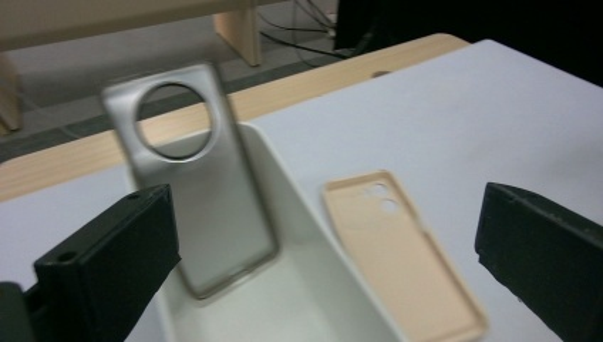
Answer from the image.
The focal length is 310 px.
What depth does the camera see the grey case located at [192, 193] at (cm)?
From the viewpoint of this photo, the grey case located at [192, 193] is 22.8 centimeters away.
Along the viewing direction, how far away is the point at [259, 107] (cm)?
In camera coordinates, the point at [259, 107] has a depth of 45.9 centimeters.
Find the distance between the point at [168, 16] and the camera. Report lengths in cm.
The distance between the lens and the point at [168, 16] is 143.9 centimeters.
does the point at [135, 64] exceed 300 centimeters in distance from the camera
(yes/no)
No
